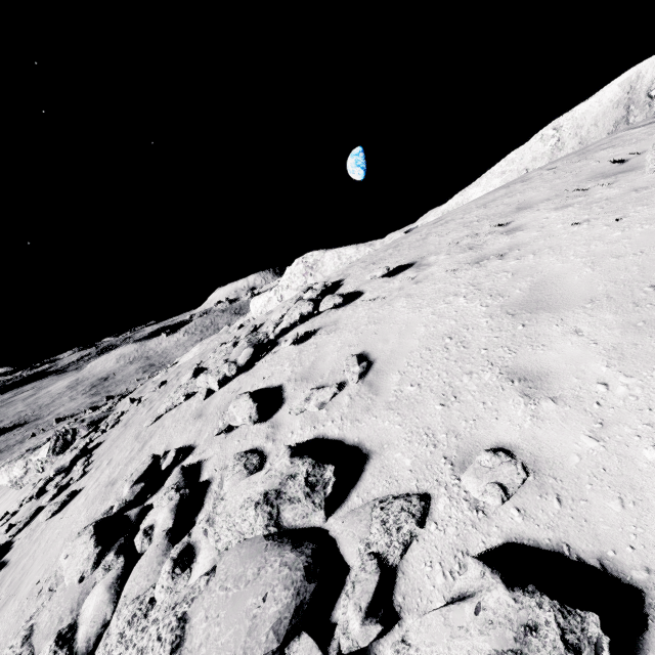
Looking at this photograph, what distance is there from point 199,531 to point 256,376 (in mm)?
4250

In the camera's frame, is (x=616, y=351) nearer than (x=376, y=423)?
Yes

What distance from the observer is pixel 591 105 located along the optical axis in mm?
10922

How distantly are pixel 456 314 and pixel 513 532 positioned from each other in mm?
3148

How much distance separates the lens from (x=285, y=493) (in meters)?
3.93

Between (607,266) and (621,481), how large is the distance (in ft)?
9.05

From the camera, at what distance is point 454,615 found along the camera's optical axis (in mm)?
2246

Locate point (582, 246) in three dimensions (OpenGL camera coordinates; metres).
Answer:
(3.62, 1.15, -4.64)

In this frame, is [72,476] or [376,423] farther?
[72,476]

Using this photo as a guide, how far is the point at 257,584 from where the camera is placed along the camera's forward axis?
127 inches

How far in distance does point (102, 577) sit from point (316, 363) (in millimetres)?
4747

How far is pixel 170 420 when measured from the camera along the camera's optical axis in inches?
405

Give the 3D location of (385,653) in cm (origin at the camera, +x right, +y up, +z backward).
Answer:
(45, -255, -256)

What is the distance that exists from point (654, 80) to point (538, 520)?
14.9 metres

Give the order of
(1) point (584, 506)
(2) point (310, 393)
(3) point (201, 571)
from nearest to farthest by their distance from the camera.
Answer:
(1) point (584, 506)
(3) point (201, 571)
(2) point (310, 393)

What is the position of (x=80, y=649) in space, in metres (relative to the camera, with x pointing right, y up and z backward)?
(-3.22, -4.19, -4.26)

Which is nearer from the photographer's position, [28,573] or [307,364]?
[307,364]

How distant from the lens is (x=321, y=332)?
8273mm

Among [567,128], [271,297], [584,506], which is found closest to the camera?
[584,506]

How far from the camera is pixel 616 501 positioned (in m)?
2.42

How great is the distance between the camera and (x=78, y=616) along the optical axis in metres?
4.67

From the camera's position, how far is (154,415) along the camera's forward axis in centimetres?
1275

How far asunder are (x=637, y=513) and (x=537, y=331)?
2.12 metres
